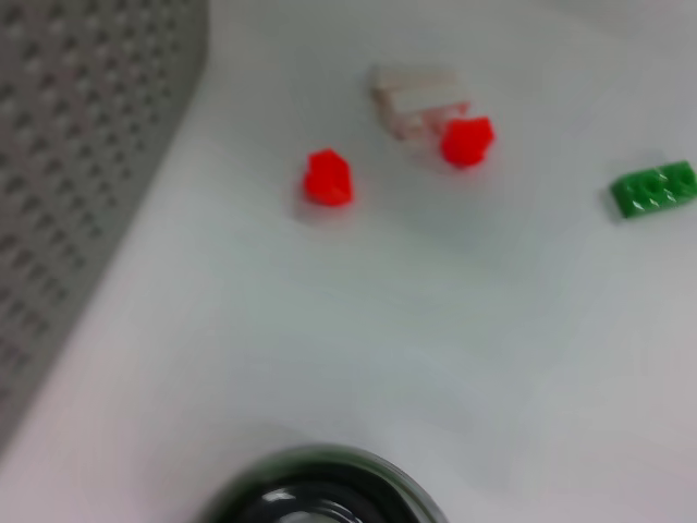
### Quick one: depth of point <537, 357>?
0.238 m

### What's the as-the-crow-flies distance from point <351, 217> to point <543, 232>?
0.074 m

### what depth is point <454, 309> at
0.239 m

### need distance point <537, 357> to point <218, 372>
0.112 m

